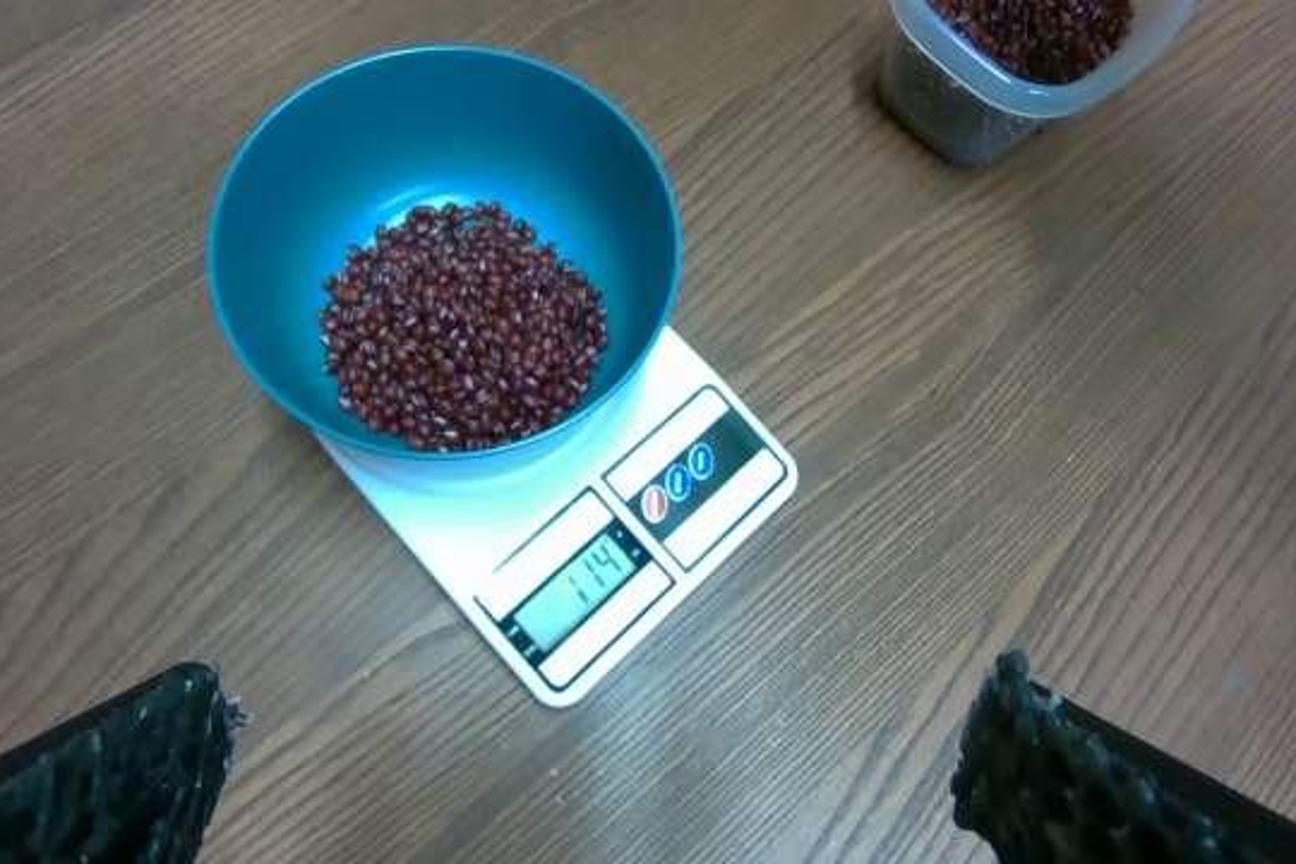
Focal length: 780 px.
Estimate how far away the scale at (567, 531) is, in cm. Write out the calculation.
Physical size ≈ 15.0 cm
Edges: (438, 578), (693, 353)
Size in pixels = √((693 - 438)² + (578 - 353)²) = 340 px
Distance from the camera = focal length · physical size / size in pixels = 780 · 15.0 / 340 = 34.4 cm
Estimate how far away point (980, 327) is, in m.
0.401
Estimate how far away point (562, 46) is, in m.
0.437
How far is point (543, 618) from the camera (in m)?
0.320
